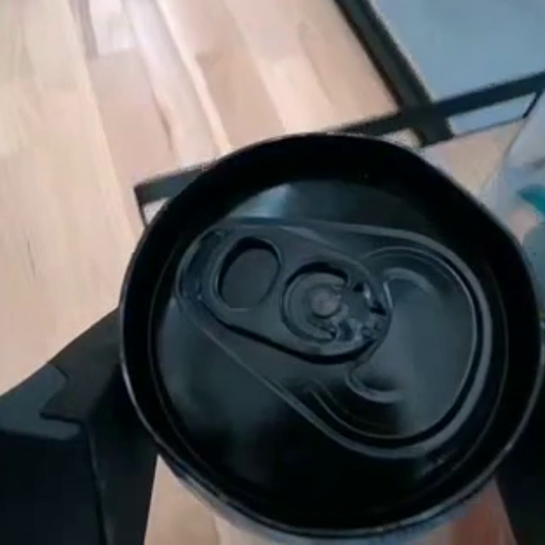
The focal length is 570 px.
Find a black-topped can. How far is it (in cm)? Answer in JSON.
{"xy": [333, 347], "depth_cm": 8.3}
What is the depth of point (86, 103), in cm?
47.7
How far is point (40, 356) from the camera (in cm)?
37.5
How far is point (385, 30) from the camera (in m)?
0.504
